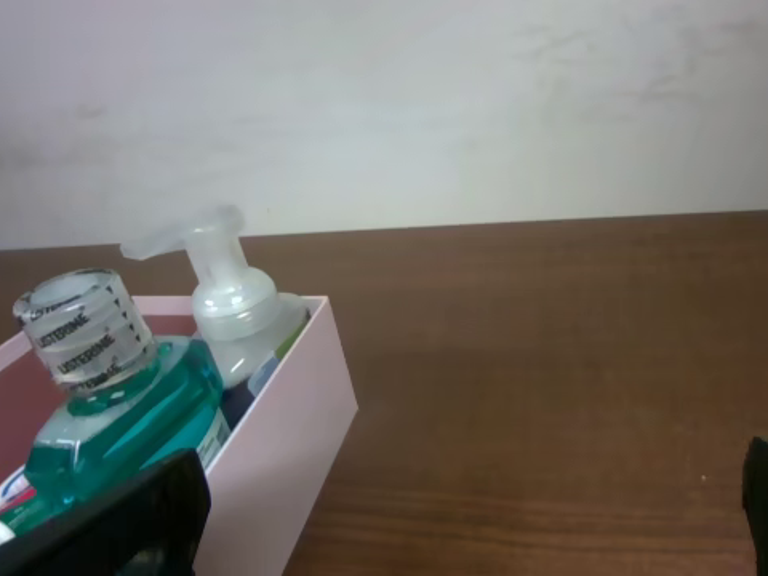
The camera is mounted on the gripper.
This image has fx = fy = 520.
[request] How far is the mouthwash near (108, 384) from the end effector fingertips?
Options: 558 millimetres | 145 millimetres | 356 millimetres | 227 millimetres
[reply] 145 millimetres
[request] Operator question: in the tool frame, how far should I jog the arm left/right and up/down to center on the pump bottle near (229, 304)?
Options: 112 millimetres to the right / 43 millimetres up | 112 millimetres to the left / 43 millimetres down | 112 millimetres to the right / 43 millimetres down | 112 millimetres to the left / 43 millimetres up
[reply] 112 millimetres to the left / 43 millimetres down
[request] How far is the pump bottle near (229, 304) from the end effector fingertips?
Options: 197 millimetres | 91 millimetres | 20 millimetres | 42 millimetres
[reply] 197 millimetres
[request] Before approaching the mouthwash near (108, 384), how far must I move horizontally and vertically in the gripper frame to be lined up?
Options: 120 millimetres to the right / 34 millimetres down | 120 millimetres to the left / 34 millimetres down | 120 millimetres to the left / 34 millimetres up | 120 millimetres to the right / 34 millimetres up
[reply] 120 millimetres to the left / 34 millimetres down
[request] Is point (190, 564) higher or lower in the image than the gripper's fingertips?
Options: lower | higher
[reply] lower
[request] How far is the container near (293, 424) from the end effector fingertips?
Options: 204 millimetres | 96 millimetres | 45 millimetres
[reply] 204 millimetres
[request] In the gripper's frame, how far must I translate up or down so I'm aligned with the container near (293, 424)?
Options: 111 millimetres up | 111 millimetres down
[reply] 111 millimetres down
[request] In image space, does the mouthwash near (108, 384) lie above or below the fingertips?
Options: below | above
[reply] above
